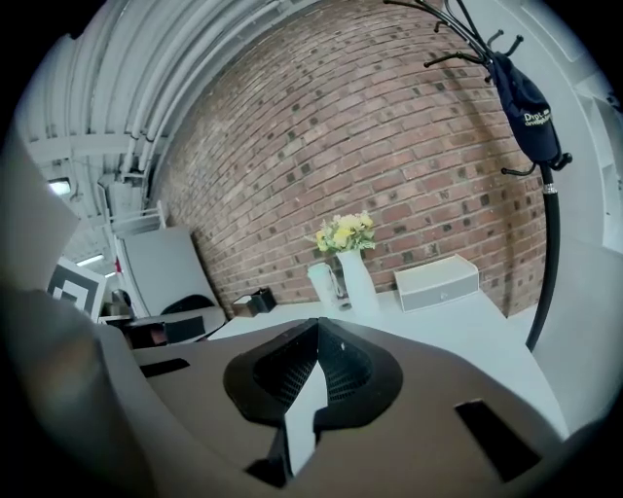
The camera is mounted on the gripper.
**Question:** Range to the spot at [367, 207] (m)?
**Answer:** About 0.521 meters from the camera.

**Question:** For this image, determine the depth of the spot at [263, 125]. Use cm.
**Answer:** Close to 57.5 centimeters.

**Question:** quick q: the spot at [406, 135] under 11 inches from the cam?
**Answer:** No.

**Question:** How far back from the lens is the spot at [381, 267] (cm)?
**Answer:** Somewhere near 55.8 centimeters.

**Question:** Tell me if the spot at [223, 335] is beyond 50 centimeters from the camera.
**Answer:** Yes.

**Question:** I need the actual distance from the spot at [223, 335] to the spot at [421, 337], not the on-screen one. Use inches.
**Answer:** I'd say 34.2 inches.

